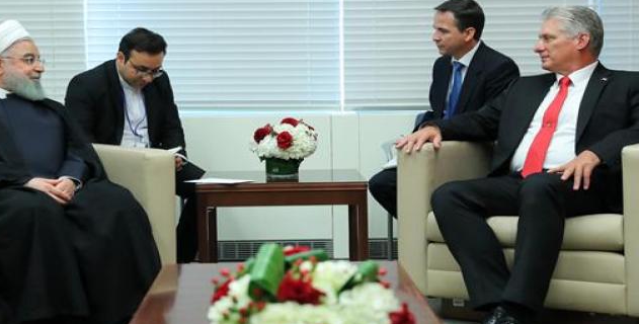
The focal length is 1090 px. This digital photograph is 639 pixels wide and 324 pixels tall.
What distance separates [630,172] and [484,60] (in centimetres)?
133

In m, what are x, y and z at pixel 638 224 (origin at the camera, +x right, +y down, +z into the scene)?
(1.14, 0.22, 3.92)

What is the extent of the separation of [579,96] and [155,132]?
201 centimetres

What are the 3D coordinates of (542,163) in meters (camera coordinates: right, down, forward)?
(0.90, 0.01, 4.41)

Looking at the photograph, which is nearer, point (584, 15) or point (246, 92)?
point (584, 15)

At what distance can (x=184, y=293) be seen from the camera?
2947mm

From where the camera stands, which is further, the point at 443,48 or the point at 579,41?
the point at 443,48

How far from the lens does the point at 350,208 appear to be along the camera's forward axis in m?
5.19

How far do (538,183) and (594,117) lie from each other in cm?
55

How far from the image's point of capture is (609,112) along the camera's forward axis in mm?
4339

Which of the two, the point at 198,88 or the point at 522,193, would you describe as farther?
the point at 198,88

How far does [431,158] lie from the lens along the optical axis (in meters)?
4.36

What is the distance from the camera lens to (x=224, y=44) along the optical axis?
19.1ft

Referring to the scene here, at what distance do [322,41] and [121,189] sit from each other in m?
1.93

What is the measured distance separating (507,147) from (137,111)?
1812 mm

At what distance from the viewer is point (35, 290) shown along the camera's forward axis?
387 centimetres

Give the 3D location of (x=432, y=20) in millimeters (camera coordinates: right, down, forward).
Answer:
(601, -749, 5782)

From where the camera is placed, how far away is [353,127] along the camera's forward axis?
5.84 m

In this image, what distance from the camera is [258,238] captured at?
5.94 meters

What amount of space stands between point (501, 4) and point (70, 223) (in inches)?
109

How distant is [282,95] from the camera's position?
590 centimetres
